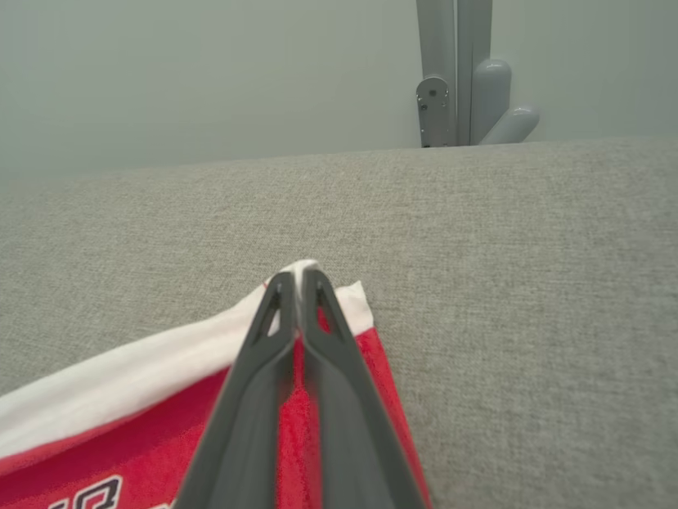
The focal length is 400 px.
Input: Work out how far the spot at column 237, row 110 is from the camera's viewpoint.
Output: Around 56 cm.
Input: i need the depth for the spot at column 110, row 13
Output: The depth is 47 cm.
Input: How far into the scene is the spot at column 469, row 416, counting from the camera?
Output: Roughly 12 cm from the viewpoint.
